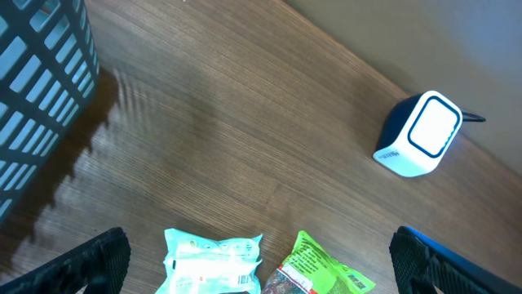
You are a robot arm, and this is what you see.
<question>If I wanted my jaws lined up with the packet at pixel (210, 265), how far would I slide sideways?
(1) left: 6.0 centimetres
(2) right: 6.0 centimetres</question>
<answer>(1)</answer>
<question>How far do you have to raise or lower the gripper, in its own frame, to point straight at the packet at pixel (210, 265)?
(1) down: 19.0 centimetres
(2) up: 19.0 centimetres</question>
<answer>(1)</answer>
